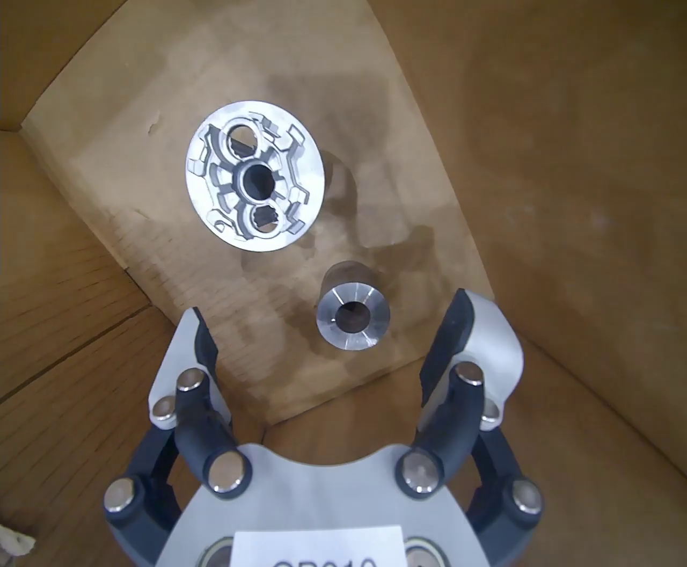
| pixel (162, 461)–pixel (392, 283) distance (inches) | 6 |
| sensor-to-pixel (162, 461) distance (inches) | 3 |
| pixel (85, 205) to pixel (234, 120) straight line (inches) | 6 |
